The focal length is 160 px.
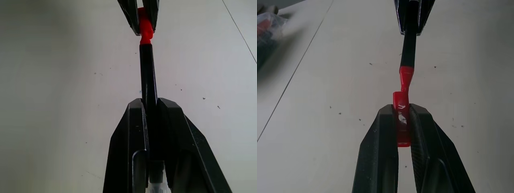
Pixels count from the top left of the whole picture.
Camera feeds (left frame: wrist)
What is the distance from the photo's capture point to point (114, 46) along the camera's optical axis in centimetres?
20.4

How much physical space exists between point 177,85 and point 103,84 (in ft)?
0.299

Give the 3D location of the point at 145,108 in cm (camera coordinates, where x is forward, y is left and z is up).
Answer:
(8.9, -1.1, -0.7)

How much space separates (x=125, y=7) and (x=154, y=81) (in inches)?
2.01

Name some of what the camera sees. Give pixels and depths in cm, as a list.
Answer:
- marker [147,68]: 9.9 cm

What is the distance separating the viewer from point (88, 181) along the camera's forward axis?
0.130m

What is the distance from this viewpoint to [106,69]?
18.7cm

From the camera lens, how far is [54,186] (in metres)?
0.123

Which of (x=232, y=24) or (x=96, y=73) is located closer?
(x=96, y=73)

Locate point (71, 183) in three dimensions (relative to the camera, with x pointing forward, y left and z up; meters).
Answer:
(0.126, 0.044, -0.070)

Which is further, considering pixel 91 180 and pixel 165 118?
pixel 91 180

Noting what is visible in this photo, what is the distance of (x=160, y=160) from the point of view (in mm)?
75

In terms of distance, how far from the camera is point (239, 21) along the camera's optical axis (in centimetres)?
29.4

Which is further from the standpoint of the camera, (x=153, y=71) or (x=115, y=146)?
(x=153, y=71)

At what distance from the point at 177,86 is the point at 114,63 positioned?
82mm

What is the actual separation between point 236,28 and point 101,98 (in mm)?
285

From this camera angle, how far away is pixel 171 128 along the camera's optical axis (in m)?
0.066

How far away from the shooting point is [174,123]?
0.067 metres
